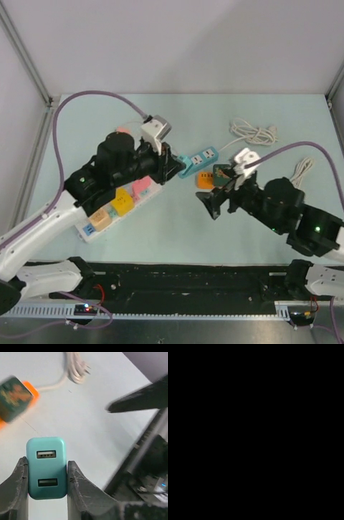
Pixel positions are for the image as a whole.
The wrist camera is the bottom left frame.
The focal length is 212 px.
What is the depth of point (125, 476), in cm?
50.7
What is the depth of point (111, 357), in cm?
64.9
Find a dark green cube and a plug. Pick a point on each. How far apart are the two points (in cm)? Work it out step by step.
Dark green cube: at (12, 396), depth ≈ 36.8 cm
Plug: at (45, 468), depth ≈ 13.5 cm
Offset in the image plane ≈ 11.5 cm
Depth offset = 36.8 - 13.5 = 23.3 cm
Straight-line distance = √(offset in the image plane² + depth offset²) = √(11.5² + 23.3²) = 26.0 cm
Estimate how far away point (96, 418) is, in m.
0.54
